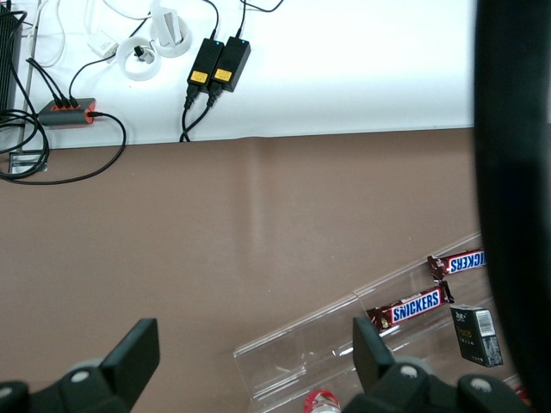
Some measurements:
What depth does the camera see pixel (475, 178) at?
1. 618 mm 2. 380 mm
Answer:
1. 618 mm
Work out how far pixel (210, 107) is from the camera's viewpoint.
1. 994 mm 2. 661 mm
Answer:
2. 661 mm
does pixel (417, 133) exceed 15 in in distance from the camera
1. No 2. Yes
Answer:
2. Yes
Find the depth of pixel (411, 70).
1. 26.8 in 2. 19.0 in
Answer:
1. 26.8 in
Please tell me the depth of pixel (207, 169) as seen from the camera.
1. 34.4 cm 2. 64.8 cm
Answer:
2. 64.8 cm
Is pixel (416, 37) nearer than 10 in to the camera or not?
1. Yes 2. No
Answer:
2. No
